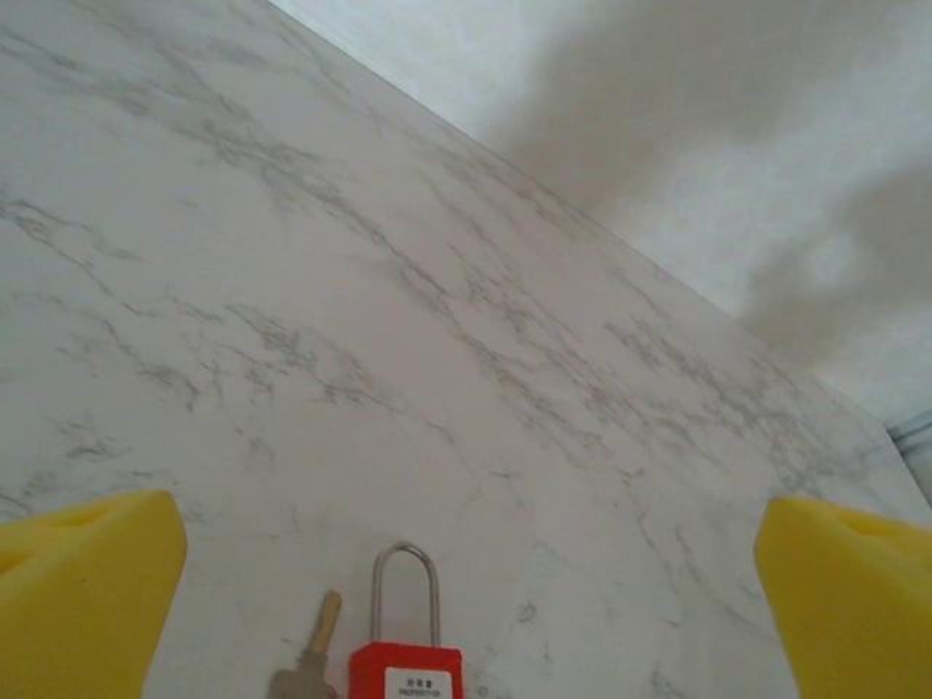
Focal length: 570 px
<question>How far is the loose key seen at (x=309, y=658) laterally from where the fingertips are?
Options: 0.057 m right | 0.057 m left</question>
<answer>0.057 m left</answer>
<question>Estimate the sideways and vertical offset of the red padlock seen at (x=407, y=673) from the gripper's line of sight.
Options: 0.022 m left and 0.126 m down | 0.022 m left and 0.126 m up | 0.022 m right and 0.126 m up | 0.022 m right and 0.126 m down</question>
<answer>0.022 m left and 0.126 m down</answer>
<question>What's the remaining forward stroke to the red padlock seen at (x=407, y=673)?
Options: 0.078 m | 0.048 m</question>
<answer>0.048 m</answer>
<question>Would the gripper still be short of the loose key seen at (x=309, y=658) after advancing 0.1 m in the direction it points?
Options: No | Yes</question>
<answer>No</answer>
